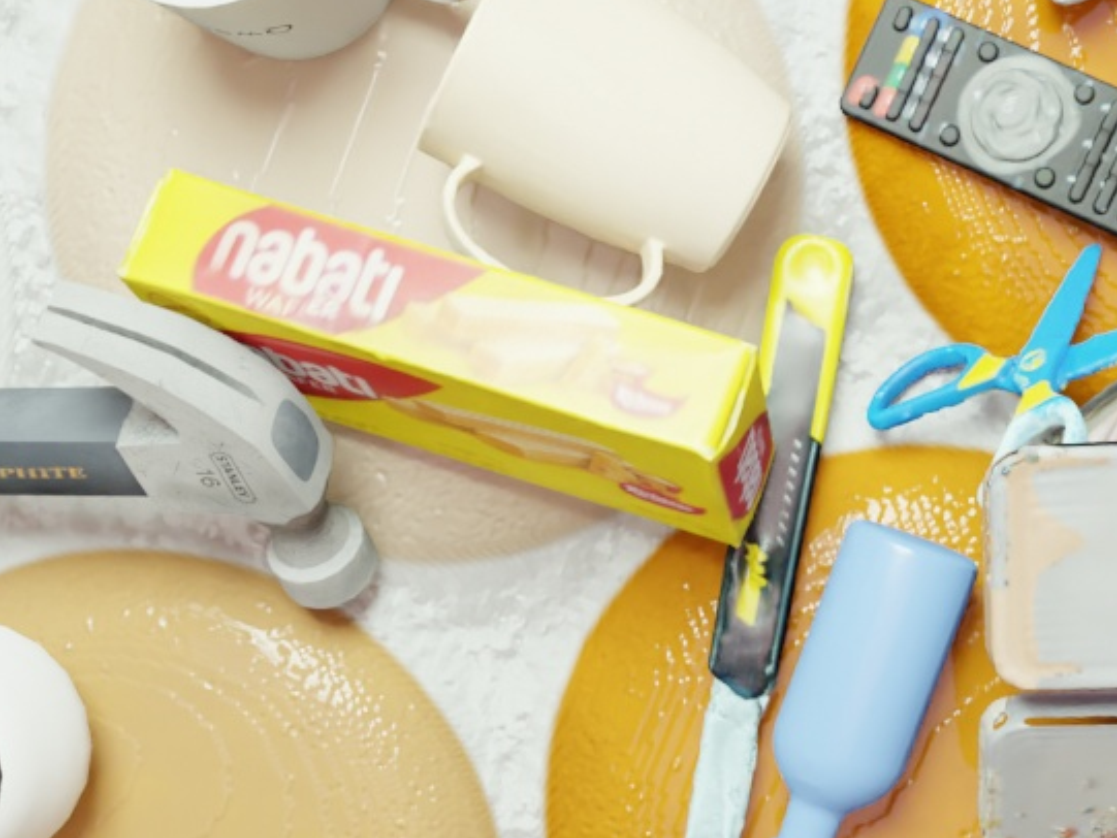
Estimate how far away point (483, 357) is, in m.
0.593
